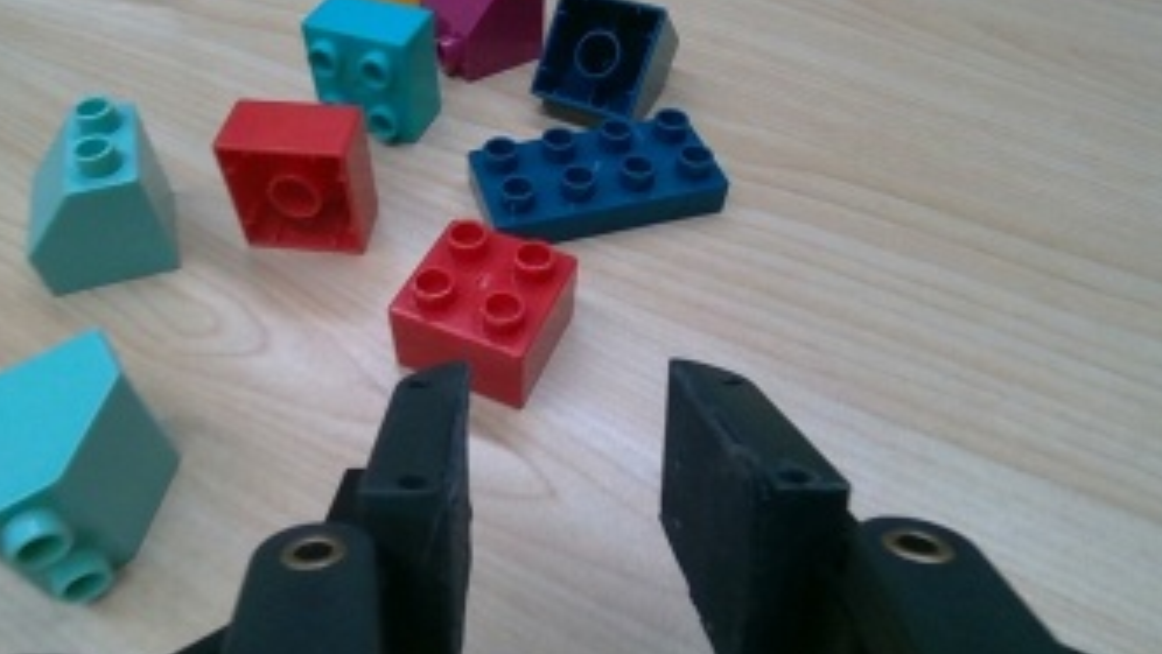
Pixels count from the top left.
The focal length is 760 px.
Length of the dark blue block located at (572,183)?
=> About 6.3cm.
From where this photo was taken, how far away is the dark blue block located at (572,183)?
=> About 19.1cm.
